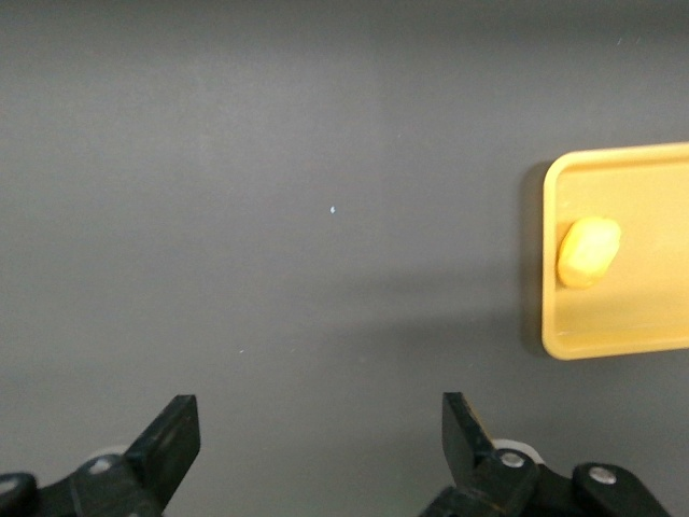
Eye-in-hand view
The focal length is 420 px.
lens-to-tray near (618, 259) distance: 546 millimetres.
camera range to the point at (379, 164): 515 millimetres.
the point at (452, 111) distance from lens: 508 millimetres.
